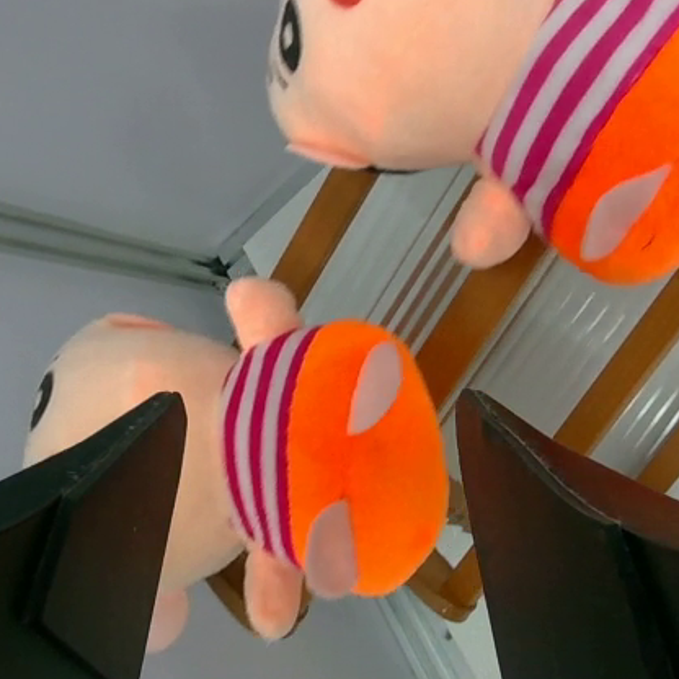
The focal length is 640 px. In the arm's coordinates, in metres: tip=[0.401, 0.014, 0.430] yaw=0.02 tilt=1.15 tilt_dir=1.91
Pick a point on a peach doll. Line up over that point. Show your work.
Peach doll: pixel (338, 470)
Spot straight below the gripper: (583, 425)
Error right in the image ≈ -0.023 m
Error up in the image ≈ -0.018 m
Image right, in the arm's axes = (cos(yaw), sin(yaw)) = (cos(0.02), sin(0.02)) = (1.000, 0.020)
Image up, in the arm's axes = (-sin(yaw), cos(yaw)) = (-0.020, 1.000)
Move = error right × image right + error up × image up = -0.023 × (1.000, 0.020) + (-0.018) × (-0.020, 1.000) = (-0.023, -0.018) m
Goal = tip + move = (0.401, 0.014) + (-0.023, -0.018) = (0.378, -0.004) m
Distance to move = √((-0.023)² + (-0.018)²) = 0.029 m
Already lined up (within 0.02 m)? 0.029 ≥ 0.02, so no
